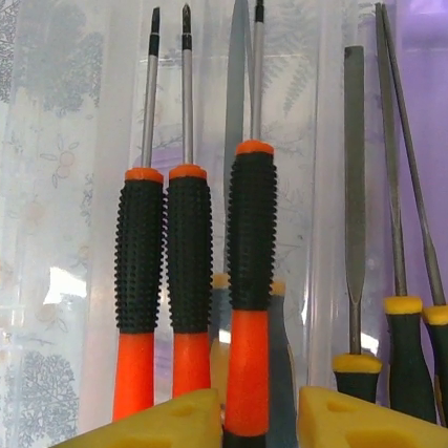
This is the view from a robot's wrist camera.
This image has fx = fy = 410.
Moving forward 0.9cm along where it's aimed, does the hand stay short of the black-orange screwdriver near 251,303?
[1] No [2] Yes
2
